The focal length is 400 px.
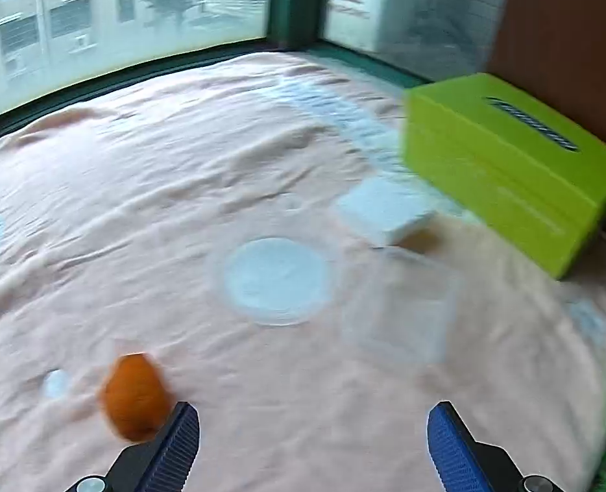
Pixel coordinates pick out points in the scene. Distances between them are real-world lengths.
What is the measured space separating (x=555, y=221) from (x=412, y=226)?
123 millimetres

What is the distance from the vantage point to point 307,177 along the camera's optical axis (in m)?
0.377

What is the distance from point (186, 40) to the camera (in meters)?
0.651

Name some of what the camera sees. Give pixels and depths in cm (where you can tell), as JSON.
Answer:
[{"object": "clear square container", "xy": [402, 313]}, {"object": "lime-green box", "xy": [512, 170], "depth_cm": 29.8}, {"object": "white sponge-like block", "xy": [386, 209], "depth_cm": 30.3}, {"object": "peach blanket", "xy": [117, 228], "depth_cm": 30.6}, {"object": "orange scrap", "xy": [134, 397], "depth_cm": 18.1}, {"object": "clear plastic lid", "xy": [277, 280]}]

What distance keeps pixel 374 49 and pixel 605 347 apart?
35.08 inches

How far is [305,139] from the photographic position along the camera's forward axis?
0.432 m

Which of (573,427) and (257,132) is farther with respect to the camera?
(257,132)

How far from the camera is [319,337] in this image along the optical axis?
241 millimetres

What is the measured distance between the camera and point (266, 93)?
543 mm

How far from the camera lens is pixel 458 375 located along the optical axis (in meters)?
0.224

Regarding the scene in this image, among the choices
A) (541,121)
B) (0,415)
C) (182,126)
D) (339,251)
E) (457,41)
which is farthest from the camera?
(457,41)

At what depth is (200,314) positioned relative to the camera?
0.814 feet

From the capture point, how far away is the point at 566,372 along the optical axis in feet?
0.744

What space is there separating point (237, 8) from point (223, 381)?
2.355ft

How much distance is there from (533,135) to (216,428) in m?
0.337

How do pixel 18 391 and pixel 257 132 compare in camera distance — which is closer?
pixel 18 391

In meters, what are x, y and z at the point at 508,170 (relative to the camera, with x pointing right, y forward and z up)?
(0.171, 0.301, 0.069)

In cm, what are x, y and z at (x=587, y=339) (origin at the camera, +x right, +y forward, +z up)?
(22.4, 25.0, -6.4)
